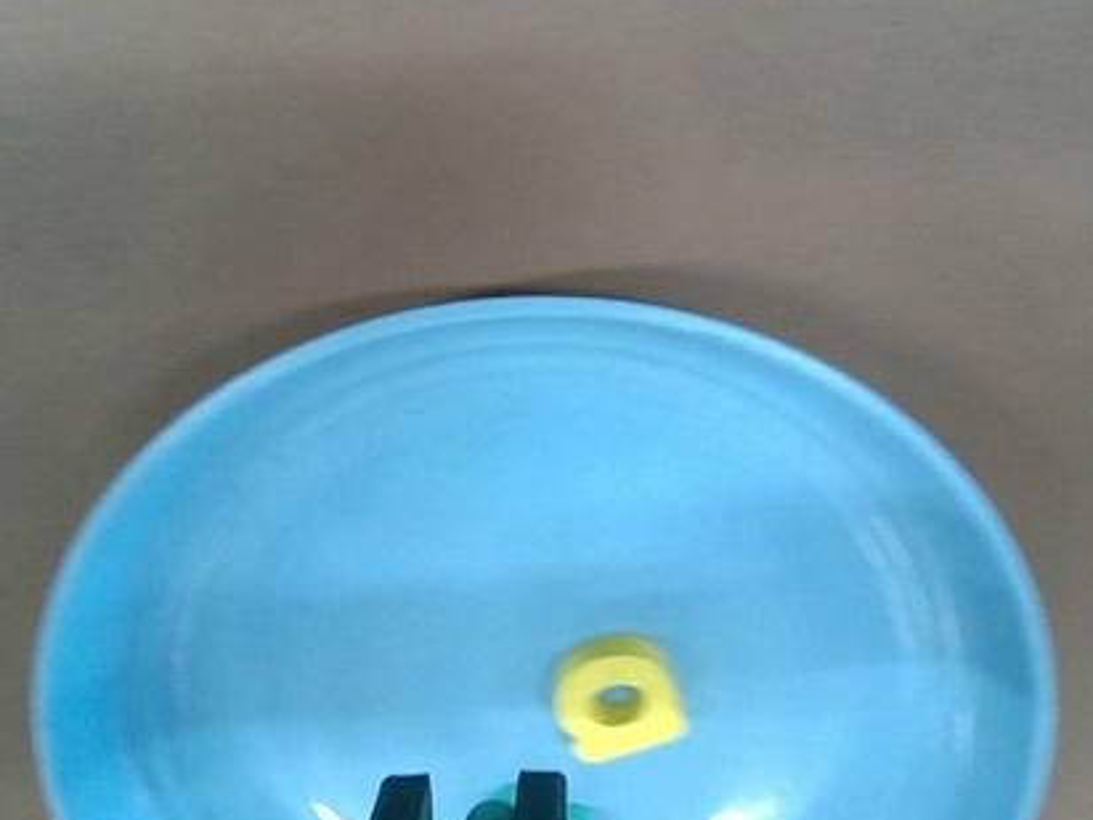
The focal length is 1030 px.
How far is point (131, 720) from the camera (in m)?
0.208
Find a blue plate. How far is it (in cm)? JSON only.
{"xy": [332, 587], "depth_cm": 20.6}
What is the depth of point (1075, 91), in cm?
17.2
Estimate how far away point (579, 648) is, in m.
0.211
